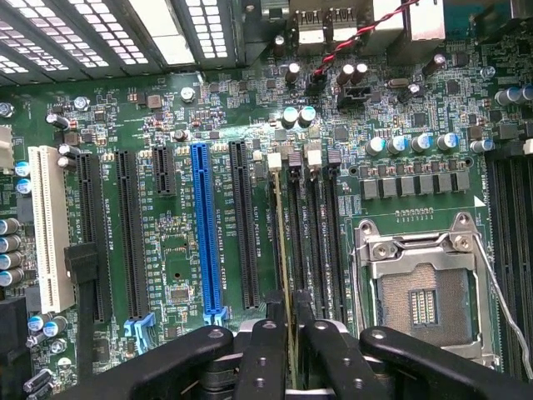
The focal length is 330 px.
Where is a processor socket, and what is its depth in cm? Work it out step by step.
Position in the image: (420, 296)
Edge pixels: (354, 297), (488, 287)
Size in the image = sqrt((488 - 354)**2 + (297 - 287)**2) = 134 px
Actual size ~ 7.8 cm
Distance from the camera = focal length * actual size / size in the image = 330 * 7.8 / 134 = 19.2 cm
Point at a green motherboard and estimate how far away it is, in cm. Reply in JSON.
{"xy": [178, 249], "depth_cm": 18.3}
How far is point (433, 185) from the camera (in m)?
0.183
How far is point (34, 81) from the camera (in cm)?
17.9
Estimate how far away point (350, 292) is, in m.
0.183
